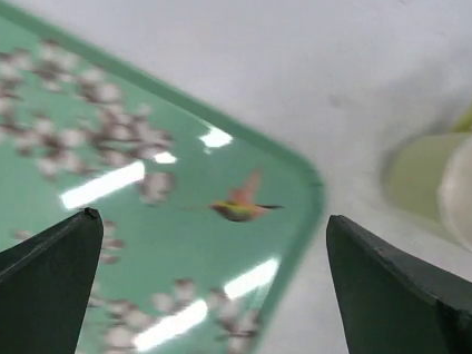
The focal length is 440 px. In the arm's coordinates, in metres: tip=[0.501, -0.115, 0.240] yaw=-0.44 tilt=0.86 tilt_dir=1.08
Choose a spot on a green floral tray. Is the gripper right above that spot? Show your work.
Green floral tray: at (36, 128)
Going straight down, the gripper lands at: (207, 186)
Offset right in the image ≈ -0.139 m
Offset up in the image ≈ 0.046 m
Image right, in the arm's axes = (cos(yaw), sin(yaw)) = (cos(-0.44), sin(-0.44)) = (0.905, -0.426)
Image up, in the arm's axes = (-sin(yaw), cos(yaw)) = (0.426, 0.905)
Move = offset right * image right + offset up * image up = -0.139 * (0.905, -0.426) + 0.046 * (0.426, 0.905) = (-0.106, 0.101) m
Goal = tip + move = (0.501, -0.115) + (-0.106, 0.101) = (0.395, -0.014) m
Length of the move = sqrt((-0.106)^2 + 0.101^2) = 0.146 m
Lined up (within 0.02 m)? 0.146 >= 0.02, so no
